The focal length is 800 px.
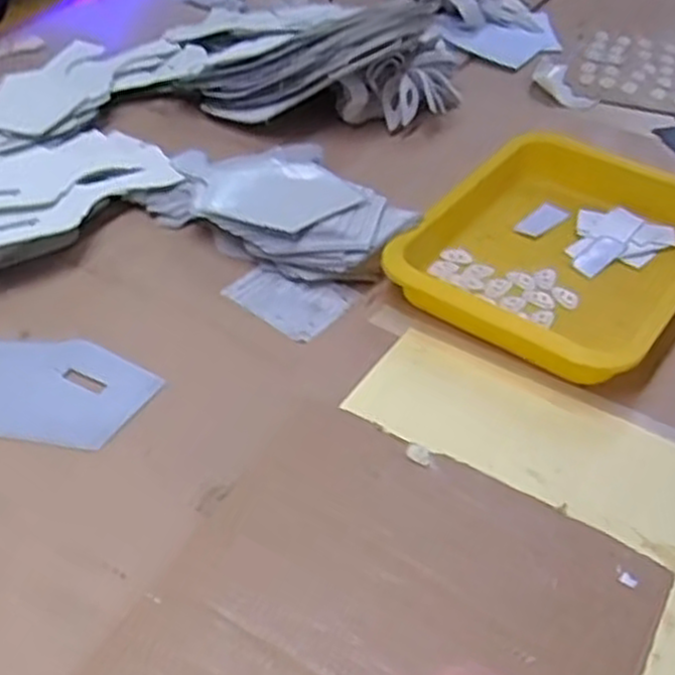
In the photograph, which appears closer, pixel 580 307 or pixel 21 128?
pixel 580 307

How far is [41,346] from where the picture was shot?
22.35 inches

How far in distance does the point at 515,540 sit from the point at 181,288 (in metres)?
0.313

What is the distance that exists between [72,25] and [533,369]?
735 millimetres

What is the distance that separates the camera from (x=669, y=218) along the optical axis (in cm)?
68.3

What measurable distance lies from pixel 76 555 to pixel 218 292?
24.3cm

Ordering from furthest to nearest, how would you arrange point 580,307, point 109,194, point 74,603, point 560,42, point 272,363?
point 560,42 > point 109,194 > point 580,307 > point 272,363 > point 74,603

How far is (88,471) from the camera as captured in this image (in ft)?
1.599

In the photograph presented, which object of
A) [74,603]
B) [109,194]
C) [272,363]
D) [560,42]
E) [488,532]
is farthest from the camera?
[560,42]

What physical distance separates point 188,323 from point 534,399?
0.820 ft

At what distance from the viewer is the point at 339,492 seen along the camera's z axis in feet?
1.595

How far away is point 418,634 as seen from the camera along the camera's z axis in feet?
1.373

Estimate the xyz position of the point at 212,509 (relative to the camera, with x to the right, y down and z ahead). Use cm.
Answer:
(-7.6, 10.4, 47.5)

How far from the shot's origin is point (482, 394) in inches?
21.58

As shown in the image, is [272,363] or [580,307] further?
[580,307]

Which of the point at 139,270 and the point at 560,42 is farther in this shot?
the point at 560,42

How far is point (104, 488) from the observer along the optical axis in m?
0.478

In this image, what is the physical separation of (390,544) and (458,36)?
74.6cm

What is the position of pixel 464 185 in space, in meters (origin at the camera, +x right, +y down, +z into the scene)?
(0.111, -0.133, 0.714)

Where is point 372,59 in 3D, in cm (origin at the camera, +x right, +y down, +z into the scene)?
(3.1, -25.5, 74.9)

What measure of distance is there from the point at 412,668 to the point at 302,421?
173 mm

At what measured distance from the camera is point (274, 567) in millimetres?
447

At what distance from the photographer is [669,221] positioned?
683 mm
